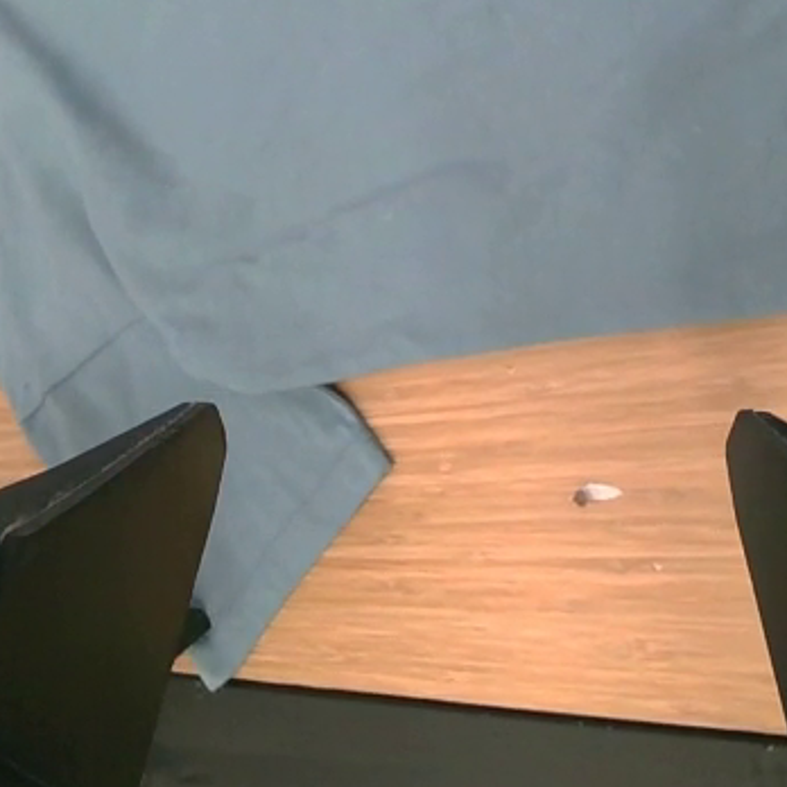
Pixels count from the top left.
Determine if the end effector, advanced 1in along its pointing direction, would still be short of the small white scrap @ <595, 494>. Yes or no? yes
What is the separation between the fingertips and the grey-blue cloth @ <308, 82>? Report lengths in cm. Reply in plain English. The distance from the fingertips to the grey-blue cloth @ <308, 82> is 30cm.
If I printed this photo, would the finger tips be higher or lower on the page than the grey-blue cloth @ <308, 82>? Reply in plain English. The finger tips are lower in the photo.
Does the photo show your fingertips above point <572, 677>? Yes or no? Yes.
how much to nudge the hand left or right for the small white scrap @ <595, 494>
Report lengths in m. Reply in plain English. The lateral move that lines the hand up with the small white scrap @ <595, 494> is 0.05m to the right.
